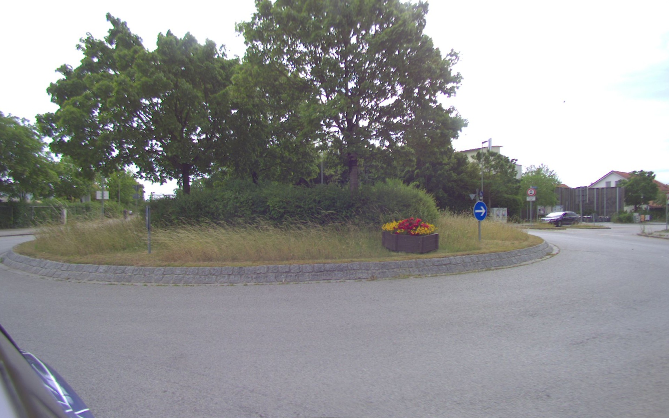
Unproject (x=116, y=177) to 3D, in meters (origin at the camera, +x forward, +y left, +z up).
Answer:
(66.02, 40.49, 5.56)

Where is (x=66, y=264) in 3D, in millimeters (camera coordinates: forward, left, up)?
(7238, 5482, -1154)

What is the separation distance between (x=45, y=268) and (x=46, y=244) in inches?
102

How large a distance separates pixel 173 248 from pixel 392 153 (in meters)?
9.58

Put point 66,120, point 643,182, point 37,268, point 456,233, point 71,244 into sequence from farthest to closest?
1. point 643,182
2. point 66,120
3. point 456,233
4. point 71,244
5. point 37,268

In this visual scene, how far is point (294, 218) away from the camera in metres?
11.3

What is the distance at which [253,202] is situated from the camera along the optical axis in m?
10.9

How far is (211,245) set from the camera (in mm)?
7436

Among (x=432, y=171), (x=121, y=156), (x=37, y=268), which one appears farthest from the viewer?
(x=432, y=171)

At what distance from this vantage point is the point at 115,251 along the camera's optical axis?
24.9ft

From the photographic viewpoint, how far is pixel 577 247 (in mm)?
10832

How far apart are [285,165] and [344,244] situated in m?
17.6

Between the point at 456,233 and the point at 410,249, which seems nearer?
the point at 410,249

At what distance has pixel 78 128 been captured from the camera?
10.6 meters

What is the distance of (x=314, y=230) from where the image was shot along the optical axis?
966 centimetres

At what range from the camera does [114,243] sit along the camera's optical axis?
29.6 ft

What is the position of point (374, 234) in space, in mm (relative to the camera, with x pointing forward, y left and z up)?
(9714, -1256, -714)

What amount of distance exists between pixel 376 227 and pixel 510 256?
3.70m

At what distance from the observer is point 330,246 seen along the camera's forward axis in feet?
25.0

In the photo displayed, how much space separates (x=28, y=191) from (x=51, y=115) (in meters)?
28.3

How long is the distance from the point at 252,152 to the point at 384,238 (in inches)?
345

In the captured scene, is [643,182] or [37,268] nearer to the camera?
[37,268]

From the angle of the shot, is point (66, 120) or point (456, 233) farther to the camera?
point (66, 120)
